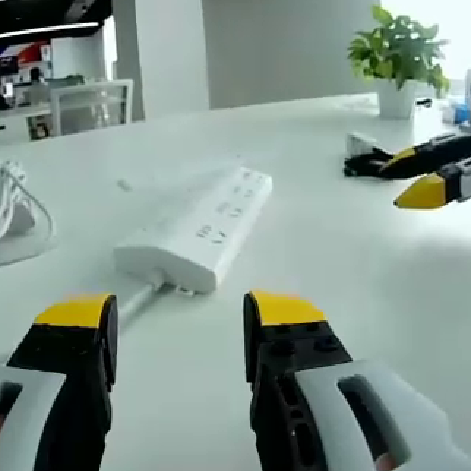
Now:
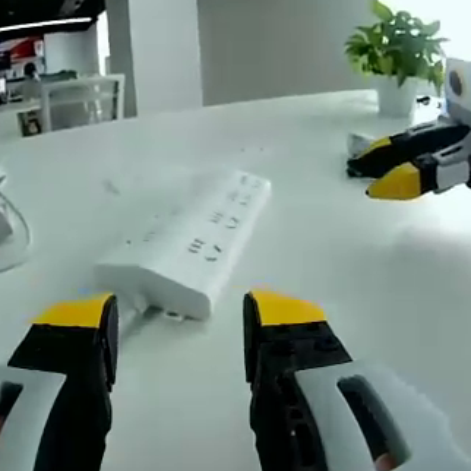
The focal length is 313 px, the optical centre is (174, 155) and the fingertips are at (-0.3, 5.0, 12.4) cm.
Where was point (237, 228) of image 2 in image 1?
[241, 217]
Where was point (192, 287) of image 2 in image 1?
[201, 264]
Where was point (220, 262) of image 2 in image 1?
[225, 244]
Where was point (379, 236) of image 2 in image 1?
[380, 234]
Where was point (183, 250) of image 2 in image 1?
[193, 234]
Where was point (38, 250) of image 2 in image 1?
[61, 239]
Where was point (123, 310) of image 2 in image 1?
[140, 287]
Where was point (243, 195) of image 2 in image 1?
[246, 188]
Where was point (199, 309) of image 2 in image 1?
[207, 284]
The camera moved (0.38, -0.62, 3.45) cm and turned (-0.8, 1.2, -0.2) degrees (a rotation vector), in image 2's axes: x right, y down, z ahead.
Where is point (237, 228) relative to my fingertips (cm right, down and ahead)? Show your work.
In image 1: (241, 217)
Lens distortion: small
Corrected for the turn = (241, 217) rotated by (0.8, -1.2, 0.2) degrees = (234, 212)
Shift in y = 212 - 228 = -16 px
Pixels from centre = 212 - 155 = 57 px
Depth = (focal length × move down - pixels from centre × move ahead) / shift = (313 × (-0.62) - 57 × 3.45) / (-16) = (-194.06 - 196.65) / (-16) = -390.71 / (-16) = 24.4 cm
Right of the camera ≈ 5.1 cm
Down from the camera ≈ 5.9 cm
From the fingertips = (right, down, depth) - fingertips = (5.1, 5.9, 24.4) - (-0.3, 5.0, 12.4) = (5.4, 0.9, 12.0) cm
Is that point where the fingertips would close? no
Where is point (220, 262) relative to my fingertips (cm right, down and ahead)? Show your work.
In image 1: (225, 244)
Lens distortion: small
Corrected for the turn = (225, 244) rotated by (0.8, -1.2, 0.2) degrees = (218, 239)
Shift in y = 239 - 262 = -23 px
Pixels from centre = 239 - 155 = 84 px
Depth = (focal length × move down - pixels from centre × move ahead) / shift = (313 × (-0.62) - 84 × 3.45) / (-23) = (-194.06 - 289.8) / (-23) = -483.86 / (-23) = 21.0 cm
Right of the camera ≈ 3.2 cm
Down from the camera ≈ 7.5 cm
From the fingertips = (right, down, depth) - fingertips = (3.2, 7.5, 21.0) - (-0.3, 5.0, 12.4) = (3.5, 2.5, 8.6) cm
Is that point where the fingertips would close? no
